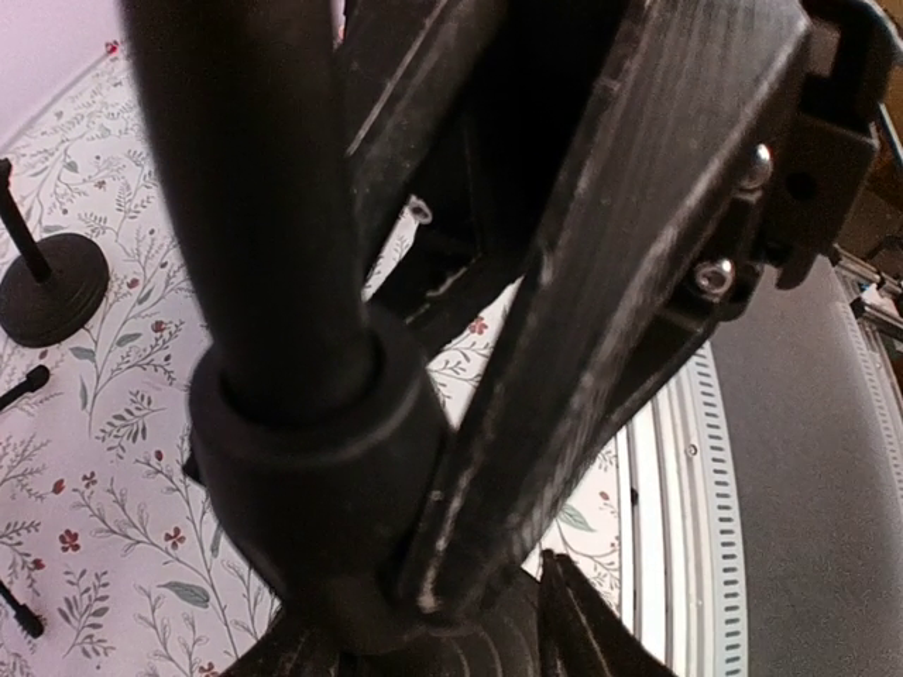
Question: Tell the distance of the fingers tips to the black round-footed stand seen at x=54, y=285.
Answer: 39.0 cm

